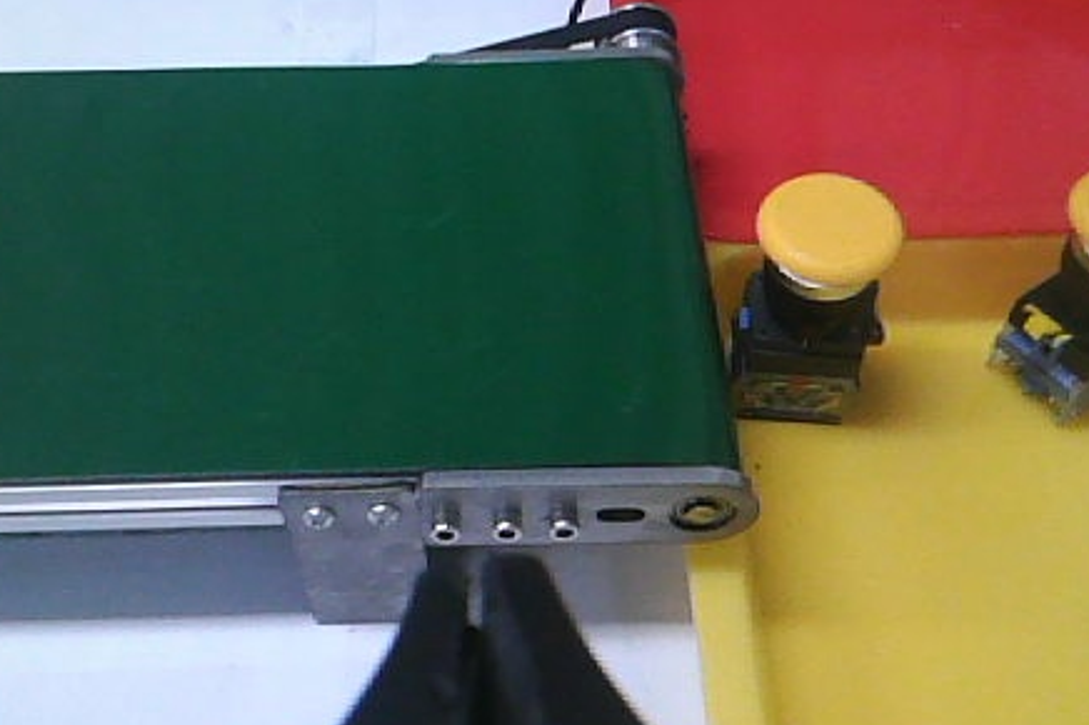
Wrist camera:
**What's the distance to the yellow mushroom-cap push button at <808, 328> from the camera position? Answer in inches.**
13.6 inches

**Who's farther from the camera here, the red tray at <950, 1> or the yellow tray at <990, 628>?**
the red tray

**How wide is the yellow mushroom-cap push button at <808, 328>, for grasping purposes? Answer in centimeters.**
3.7 centimeters

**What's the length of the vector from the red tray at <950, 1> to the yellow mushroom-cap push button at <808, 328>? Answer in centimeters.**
23.3 centimeters

